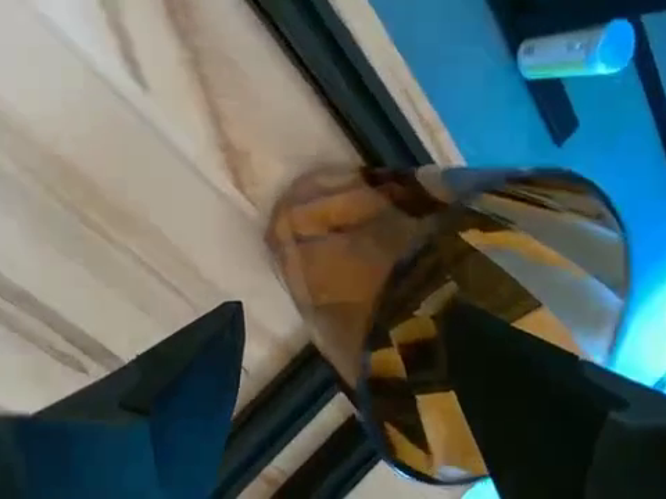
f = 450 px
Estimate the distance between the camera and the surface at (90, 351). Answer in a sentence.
In this image, the depth of the surface at (90, 351) is roughly 17.9 cm.

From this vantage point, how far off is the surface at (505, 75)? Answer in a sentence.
The distance between the lens and the surface at (505, 75) is 83.9 cm.

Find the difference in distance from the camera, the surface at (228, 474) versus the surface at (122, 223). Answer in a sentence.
The surface at (228, 474) is more remote from the camera than the surface at (122, 223) by 3.4 cm.

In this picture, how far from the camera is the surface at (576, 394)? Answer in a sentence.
The picture puts the surface at (576, 394) at a depth of 6.5 cm.

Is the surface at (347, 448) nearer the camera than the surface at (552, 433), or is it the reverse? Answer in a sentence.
Between the surface at (552, 433) and the surface at (347, 448), the nearer to the camera turns out to be the surface at (552, 433).

